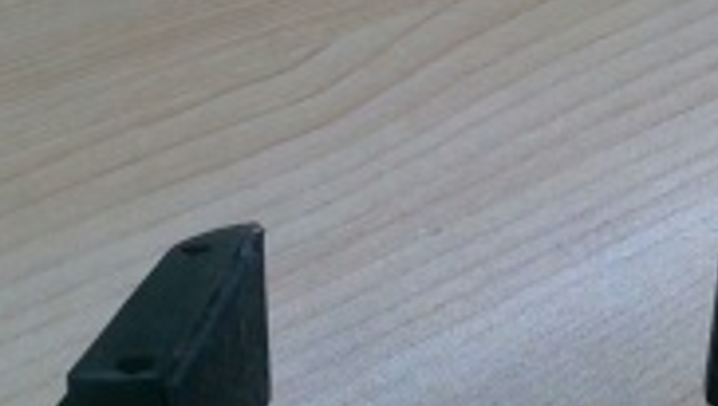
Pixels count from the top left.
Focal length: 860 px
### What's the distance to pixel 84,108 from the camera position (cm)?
About 19.0cm.

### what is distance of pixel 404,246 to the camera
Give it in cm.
About 16.2cm.

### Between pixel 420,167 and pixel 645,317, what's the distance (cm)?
About 5.3cm.

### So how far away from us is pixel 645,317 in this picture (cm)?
About 14.9cm.

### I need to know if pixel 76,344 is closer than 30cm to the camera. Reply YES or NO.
YES.

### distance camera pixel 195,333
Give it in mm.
About 77mm.

